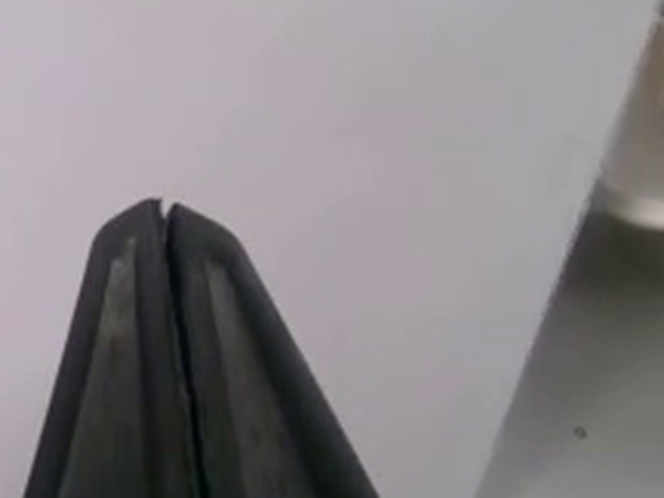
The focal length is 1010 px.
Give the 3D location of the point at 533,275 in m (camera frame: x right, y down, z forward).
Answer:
(0.075, 0.011, 0.420)

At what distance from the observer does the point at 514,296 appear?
0.425m

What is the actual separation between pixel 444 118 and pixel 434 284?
0.075m

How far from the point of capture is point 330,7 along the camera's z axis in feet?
1.065

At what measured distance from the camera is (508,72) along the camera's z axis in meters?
0.358

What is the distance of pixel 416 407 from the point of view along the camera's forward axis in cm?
45.4

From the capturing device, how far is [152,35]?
0.311 m

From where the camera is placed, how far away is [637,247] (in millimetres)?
758

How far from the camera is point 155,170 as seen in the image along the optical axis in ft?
1.122

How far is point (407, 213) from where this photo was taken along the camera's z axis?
0.384 metres

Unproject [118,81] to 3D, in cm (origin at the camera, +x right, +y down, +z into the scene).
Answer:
(-6.8, -5.4, 31.7)

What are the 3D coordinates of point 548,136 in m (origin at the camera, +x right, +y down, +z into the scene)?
(0.073, -0.039, 0.380)

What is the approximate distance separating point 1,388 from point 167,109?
0.138m

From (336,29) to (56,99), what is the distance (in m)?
0.092

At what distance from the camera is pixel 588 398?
0.658m

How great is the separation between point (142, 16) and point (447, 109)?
112 mm
